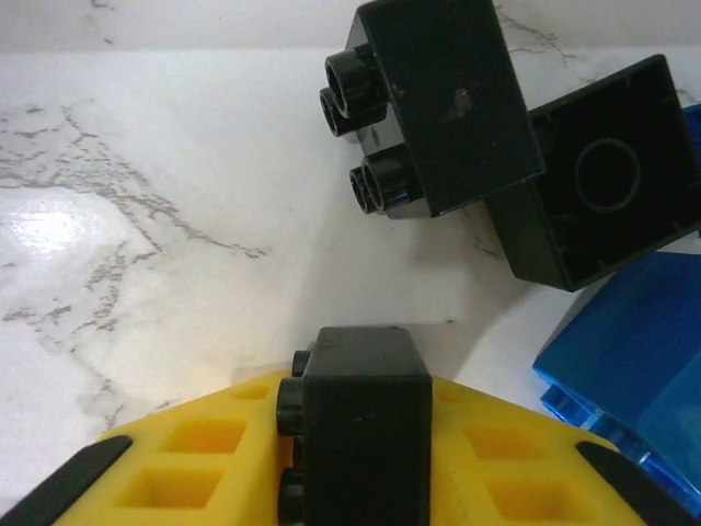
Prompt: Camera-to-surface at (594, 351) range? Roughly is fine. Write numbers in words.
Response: three inches

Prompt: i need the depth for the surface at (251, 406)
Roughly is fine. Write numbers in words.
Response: three inches

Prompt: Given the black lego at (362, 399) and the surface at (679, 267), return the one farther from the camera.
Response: the surface at (679, 267)

